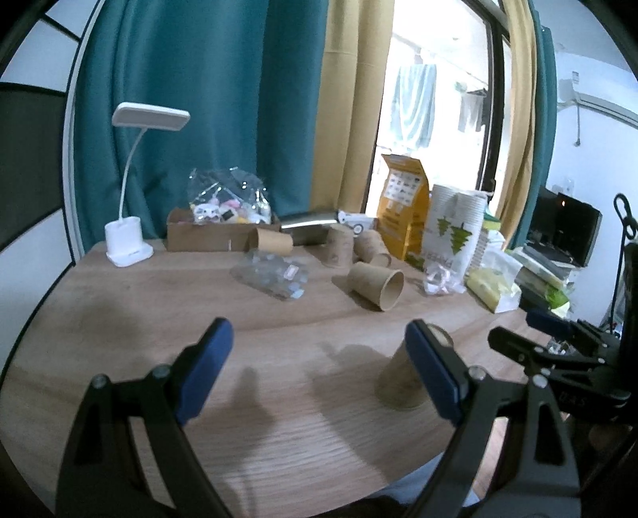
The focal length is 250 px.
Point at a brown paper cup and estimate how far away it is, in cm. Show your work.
Position in the image: (379, 285)
Edge pixels: (371, 301), (378, 266)
Span in pixels = sqrt((378 - 371)^2 + (301 - 266)^2) = 36 px
Physical span ≈ 6.0 cm
Distance from the camera = focal length * physical span / span in pixels = 250 * 6.0 / 36 = 41.7 cm
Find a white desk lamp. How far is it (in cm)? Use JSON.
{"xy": [127, 249], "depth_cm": 40.5}
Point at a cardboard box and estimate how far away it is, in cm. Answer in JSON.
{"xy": [184, 236], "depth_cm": 47.4}
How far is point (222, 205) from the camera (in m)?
0.509
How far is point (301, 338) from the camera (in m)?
0.320
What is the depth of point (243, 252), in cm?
54.1
